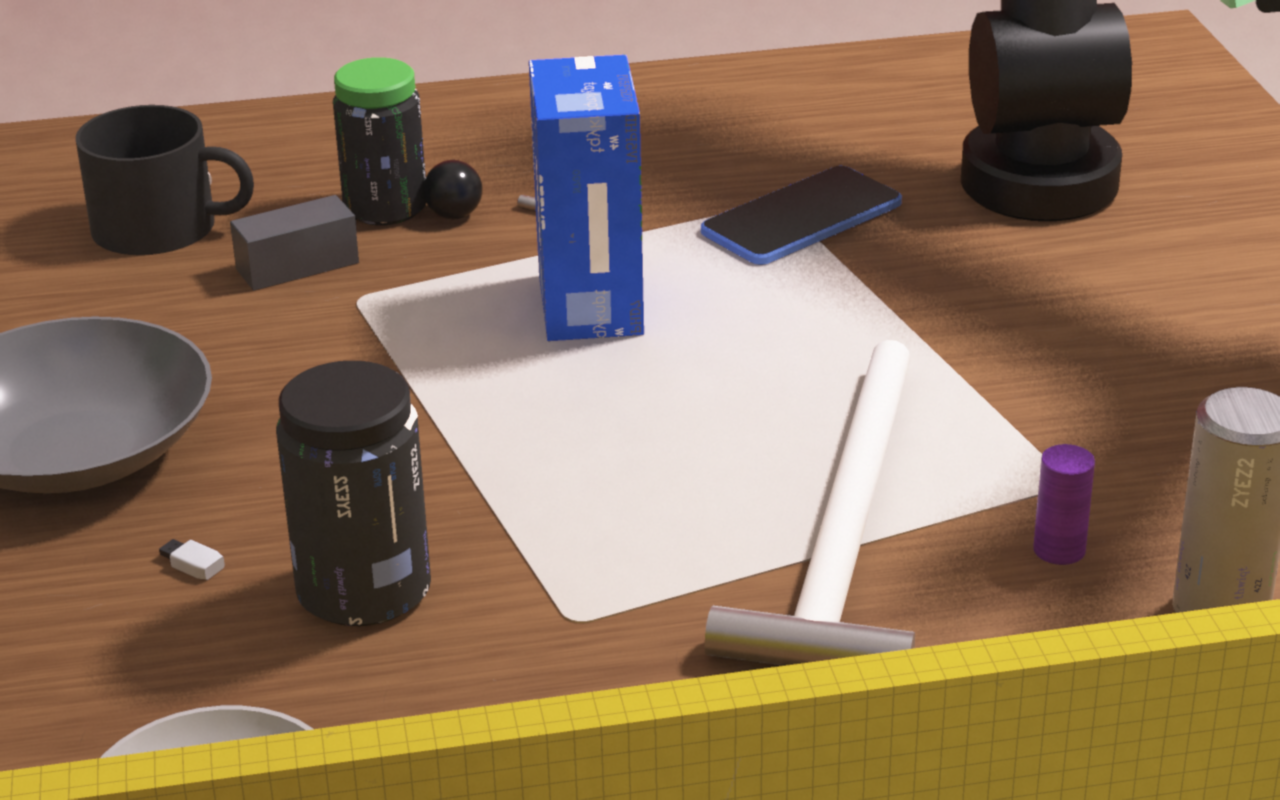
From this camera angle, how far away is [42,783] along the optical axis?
2.749ft

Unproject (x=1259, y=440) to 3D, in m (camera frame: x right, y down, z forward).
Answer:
(0.319, 0.021, 1.217)

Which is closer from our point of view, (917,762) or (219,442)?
(917,762)

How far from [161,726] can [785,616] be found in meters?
0.33

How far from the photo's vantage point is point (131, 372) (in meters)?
1.51

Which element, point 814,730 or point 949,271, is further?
point 949,271

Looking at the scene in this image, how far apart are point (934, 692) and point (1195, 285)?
31.63 inches

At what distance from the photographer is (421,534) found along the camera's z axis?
1306 mm

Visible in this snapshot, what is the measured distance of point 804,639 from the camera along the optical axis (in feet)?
4.12

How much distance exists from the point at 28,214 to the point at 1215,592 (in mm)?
919

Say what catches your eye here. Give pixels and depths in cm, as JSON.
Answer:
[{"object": "mug", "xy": [152, 186], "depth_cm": 164.9}, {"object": "box", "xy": [587, 196], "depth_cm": 150.8}]

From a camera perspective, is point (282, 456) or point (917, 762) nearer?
point (917, 762)

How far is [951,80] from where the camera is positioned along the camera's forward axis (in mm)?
1895

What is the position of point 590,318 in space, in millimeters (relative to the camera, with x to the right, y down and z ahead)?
(-33, -54, 1557)

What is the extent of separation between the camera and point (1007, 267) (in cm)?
163.8

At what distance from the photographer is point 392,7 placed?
3999mm

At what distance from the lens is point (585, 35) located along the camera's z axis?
388.6 centimetres

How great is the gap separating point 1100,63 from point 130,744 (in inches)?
33.01
